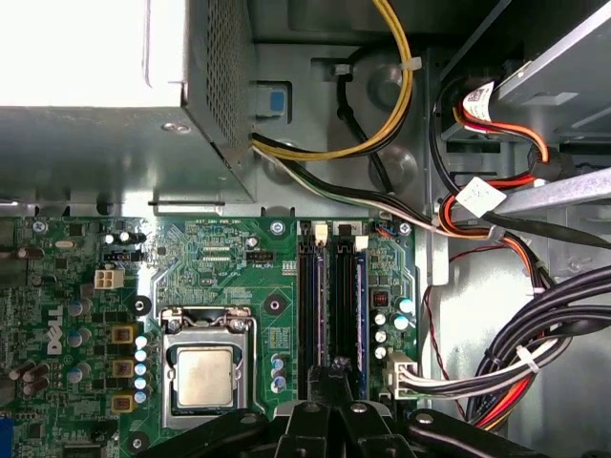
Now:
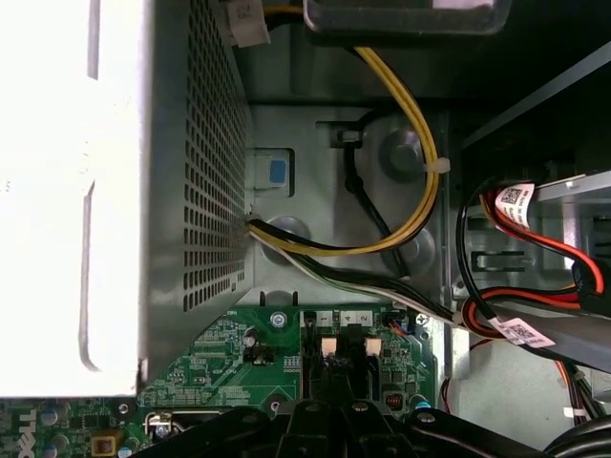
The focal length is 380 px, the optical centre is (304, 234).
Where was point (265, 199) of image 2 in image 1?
[266, 125]
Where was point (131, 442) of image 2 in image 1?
[146, 334]
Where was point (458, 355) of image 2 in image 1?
[439, 265]
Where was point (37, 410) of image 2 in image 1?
[64, 306]
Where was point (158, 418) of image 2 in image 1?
[170, 312]
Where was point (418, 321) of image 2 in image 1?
[402, 229]
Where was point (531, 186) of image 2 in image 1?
[491, 84]
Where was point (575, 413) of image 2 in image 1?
[534, 291]
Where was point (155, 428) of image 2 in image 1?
[167, 322]
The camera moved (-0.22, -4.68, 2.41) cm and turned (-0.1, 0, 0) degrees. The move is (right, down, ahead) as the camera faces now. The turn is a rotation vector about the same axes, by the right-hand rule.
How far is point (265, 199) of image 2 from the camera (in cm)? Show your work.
Match in image 1: (266, 125)
Lens distortion: small
Corrected for the turn = (266, 125) rotated by (0.1, 0, 0) degrees = (266, 124)
Disparity in y = 124 − 199 = -75 px
Pixels from centre = 124 − 234 = -110 px
Depth = (focal length × move down − pixels from centre × move ahead) ÷ disparity = (380 × (-4.68) − (-110) × 2.41) ÷ (-75) = (-1778.4 − (-265.1)) ÷ (-75) = -1513.3 ÷ (-75) = 20.2 cm
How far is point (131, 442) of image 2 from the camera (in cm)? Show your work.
Match in image 1: (146, 334)
Lens distortion: small
Corrected for the turn = (146, 334) rotated by (0.1, 0, 0) degrees = (146, 333)
Disparity in y = 333 − 442 = -109 px
Pixels from centre = 333 − 234 = 99 px
Depth = (focal length × move down − pixels from centre × move ahead) ÷ disparity = (380 × (-4.68) − 99 × 2.41) ÷ (-109) = (-1778.4 − 238.59) ÷ (-109) = -2016.99 ÷ (-109) = 18.5 cm
